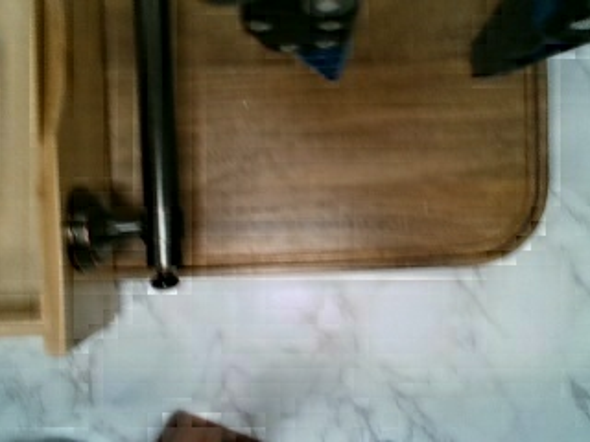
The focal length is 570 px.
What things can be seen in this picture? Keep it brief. wooden drawer or box, dark metal bar handle, brown wooden board or tray, white marbled surface, dark gripper fingers, brown object at the bottom edge
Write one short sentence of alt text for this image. A blurry close-up from a gripper camera shows a dark metal bar on a light wooden piece, beside a brown wooden panel with a rounded corner on a white marbled surface.
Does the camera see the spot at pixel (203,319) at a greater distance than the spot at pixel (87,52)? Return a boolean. true
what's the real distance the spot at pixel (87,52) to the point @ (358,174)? I'd say 7.7 inches.
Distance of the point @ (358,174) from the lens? 15.8 inches or so.
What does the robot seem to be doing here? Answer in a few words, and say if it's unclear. unclear, possibly opening or closing a drawer
